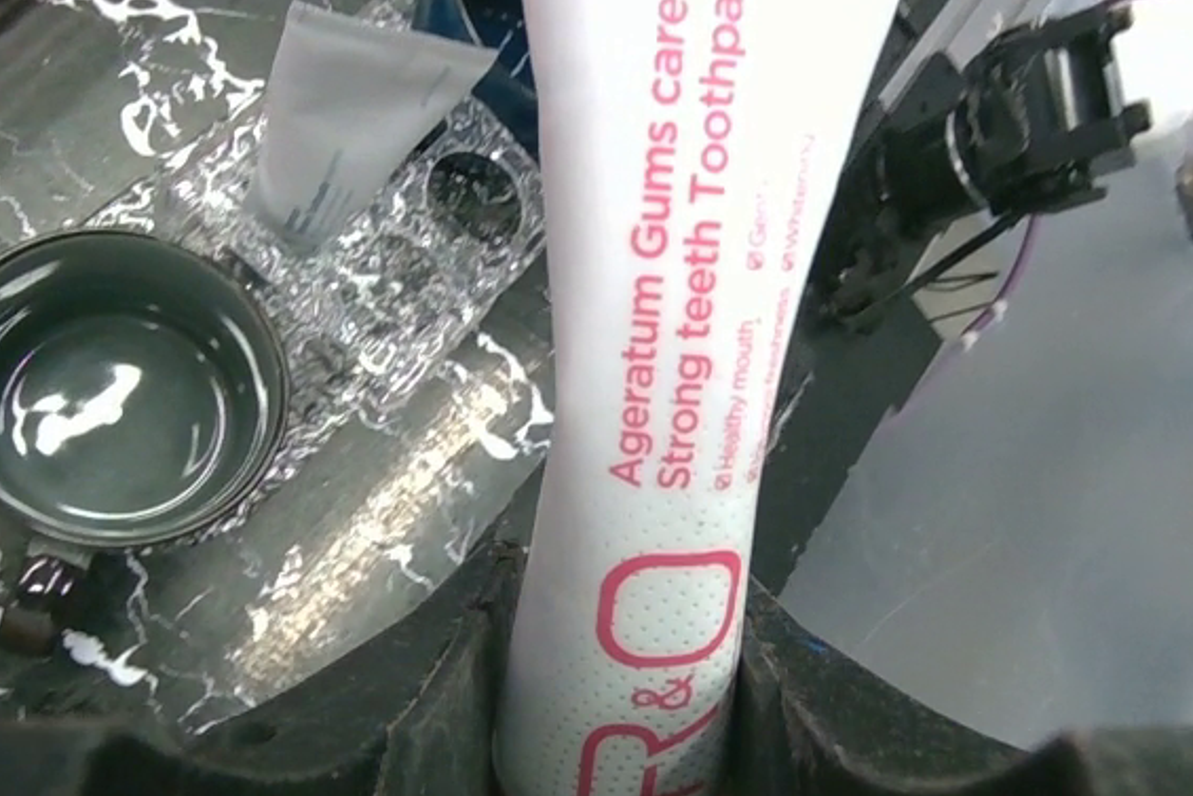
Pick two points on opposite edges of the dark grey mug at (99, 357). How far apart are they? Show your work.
Physical span ≈ 9.0 cm
Endpoints: (62, 234), (156, 543)
Span in pixels = sqrt((156 - 62)^2 + (543 - 234)^2) = 323 px
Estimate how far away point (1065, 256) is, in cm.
63.4
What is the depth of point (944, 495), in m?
0.550
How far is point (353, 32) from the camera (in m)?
0.209
